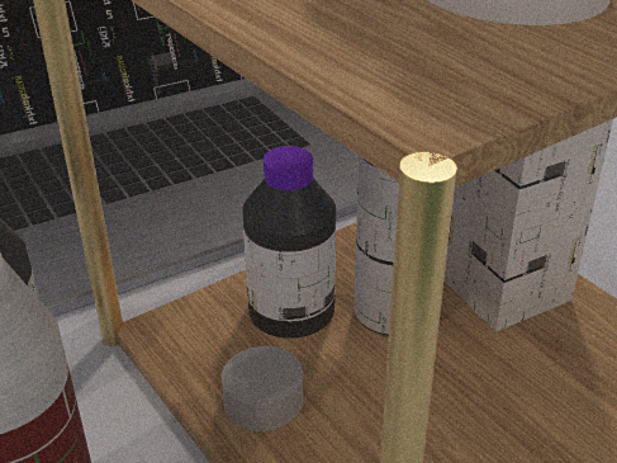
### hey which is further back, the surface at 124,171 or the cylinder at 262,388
the surface at 124,171

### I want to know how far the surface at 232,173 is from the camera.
70.4 centimeters

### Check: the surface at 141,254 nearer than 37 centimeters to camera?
nope

